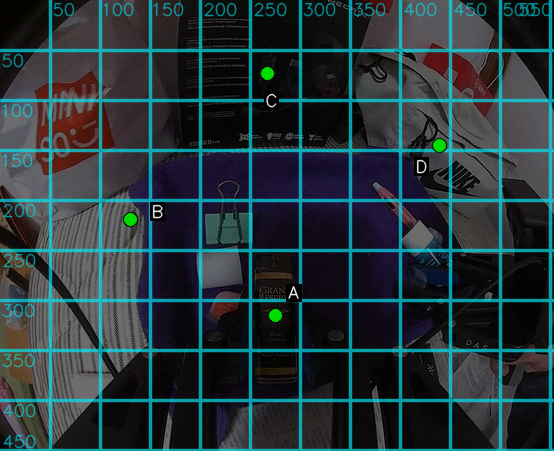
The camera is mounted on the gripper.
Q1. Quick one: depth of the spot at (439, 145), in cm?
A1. About 21.4 cm.

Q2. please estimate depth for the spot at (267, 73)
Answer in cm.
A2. About 18.1 cm.

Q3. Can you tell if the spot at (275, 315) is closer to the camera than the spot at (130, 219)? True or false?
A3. True.

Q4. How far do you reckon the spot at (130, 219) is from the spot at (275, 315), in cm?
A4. About 18.1 cm.

